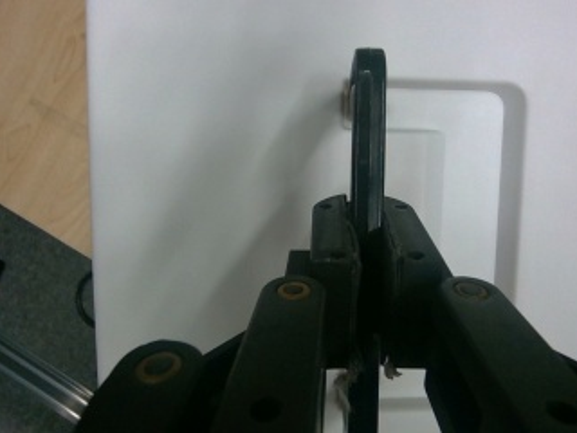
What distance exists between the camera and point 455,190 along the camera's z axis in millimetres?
186

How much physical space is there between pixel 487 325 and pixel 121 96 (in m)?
0.177

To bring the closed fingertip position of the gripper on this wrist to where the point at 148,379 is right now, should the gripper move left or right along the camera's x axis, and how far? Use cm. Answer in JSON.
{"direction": "left", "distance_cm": 4.0}

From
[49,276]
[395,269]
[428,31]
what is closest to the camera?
[395,269]

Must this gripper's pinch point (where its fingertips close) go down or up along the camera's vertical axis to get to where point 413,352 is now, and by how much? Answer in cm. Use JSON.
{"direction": "down", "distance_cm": 2.0}

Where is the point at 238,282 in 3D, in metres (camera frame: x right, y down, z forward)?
(-0.023, 0.032, 0.192)

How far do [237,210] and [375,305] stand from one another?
112 millimetres

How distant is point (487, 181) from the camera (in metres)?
0.185

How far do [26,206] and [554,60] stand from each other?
365 mm

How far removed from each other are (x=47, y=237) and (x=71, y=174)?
0.839 meters

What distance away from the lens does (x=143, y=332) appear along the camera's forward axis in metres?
0.195

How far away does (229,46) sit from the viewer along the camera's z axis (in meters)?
0.179

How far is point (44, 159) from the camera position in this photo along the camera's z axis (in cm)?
31.6

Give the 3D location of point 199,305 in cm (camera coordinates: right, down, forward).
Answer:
(-4.2, 4.3, 19.3)

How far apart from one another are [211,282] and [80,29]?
23.9 centimetres

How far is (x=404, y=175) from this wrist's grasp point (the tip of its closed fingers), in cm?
8.6

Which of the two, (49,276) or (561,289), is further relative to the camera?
(49,276)

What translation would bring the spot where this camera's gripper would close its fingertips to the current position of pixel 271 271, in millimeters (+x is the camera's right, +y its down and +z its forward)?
(-27, 19, 78)

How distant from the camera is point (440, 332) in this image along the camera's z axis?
68 millimetres

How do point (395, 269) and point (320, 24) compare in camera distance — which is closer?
point (395, 269)

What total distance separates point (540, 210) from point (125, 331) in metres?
0.211

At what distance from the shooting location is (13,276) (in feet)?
3.443

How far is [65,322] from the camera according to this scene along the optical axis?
103.0 cm

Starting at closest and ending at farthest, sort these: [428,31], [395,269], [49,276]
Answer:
[395,269], [428,31], [49,276]

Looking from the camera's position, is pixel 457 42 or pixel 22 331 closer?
pixel 457 42

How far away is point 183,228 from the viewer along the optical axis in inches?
7.45

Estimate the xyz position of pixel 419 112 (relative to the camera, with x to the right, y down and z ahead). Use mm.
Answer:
(63, -50, 182)
